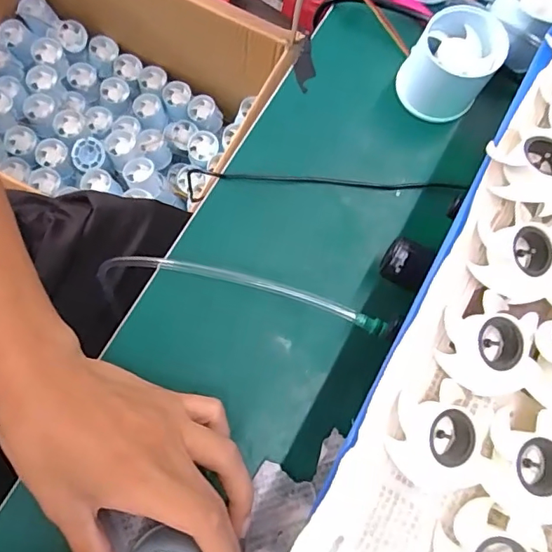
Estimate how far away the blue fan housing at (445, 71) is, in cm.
34.2
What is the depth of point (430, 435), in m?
0.204
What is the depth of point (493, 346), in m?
0.215
